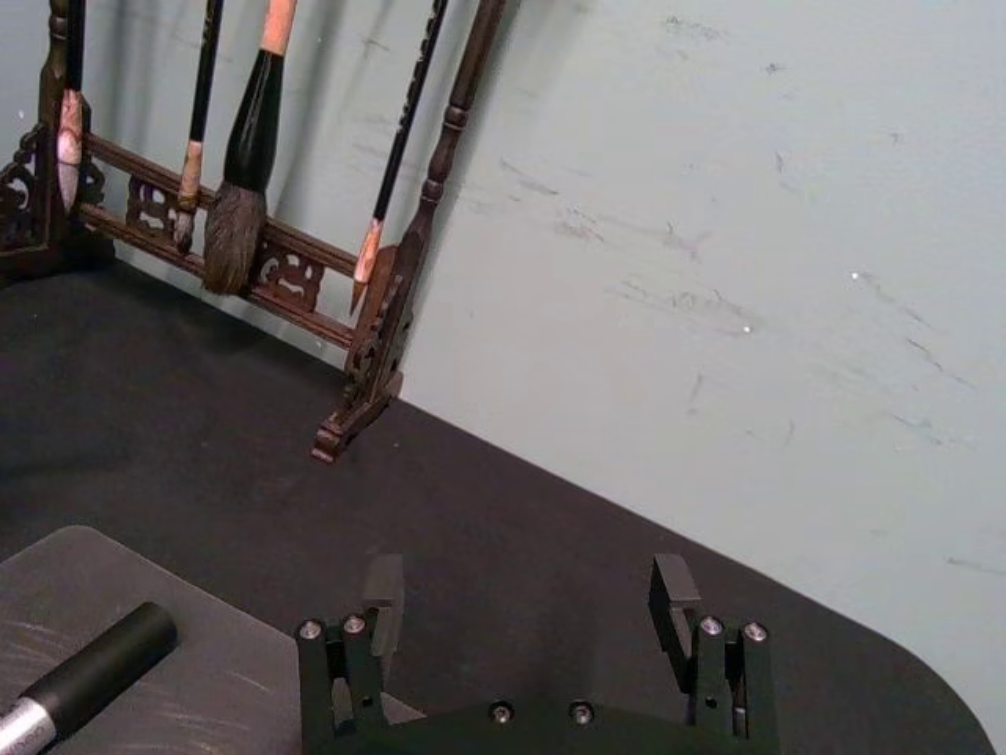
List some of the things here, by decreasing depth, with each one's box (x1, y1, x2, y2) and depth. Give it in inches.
1. wooden brush stand: [0, 0, 506, 462]; 16.1 in
2. calligraphy brush: [57, 0, 85, 212]; 14.6 in
3. calligraphy brush: [174, 0, 225, 252]; 14.3 in
4. black cylindrical handle: [66, 0, 86, 91]; 14.1 in
5. calligraphy brush: [351, 0, 448, 313]; 13.9 in
6. calligraphy brush: [203, 0, 297, 294]; 13.7 in
7. black cylindrical handle: [190, 0, 223, 143]; 13.6 in
8. black cylindrical handle: [223, 50, 285, 193]; 13.2 in
9. black cylindrical handle: [374, 0, 448, 220]; 12.1 in
10. black cylindrical handle: [20, 602, 178, 738]; 8.0 in

